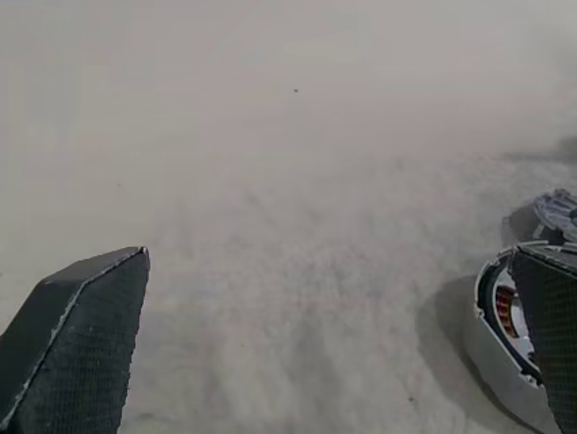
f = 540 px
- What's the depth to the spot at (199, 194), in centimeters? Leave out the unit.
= 30.6
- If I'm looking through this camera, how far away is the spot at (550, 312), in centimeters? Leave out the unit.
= 8.9
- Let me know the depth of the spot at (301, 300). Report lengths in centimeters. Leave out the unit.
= 24.0
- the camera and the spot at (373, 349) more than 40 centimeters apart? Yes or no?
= no
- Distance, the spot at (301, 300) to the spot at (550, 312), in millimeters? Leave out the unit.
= 157
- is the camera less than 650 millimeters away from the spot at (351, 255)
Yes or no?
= yes
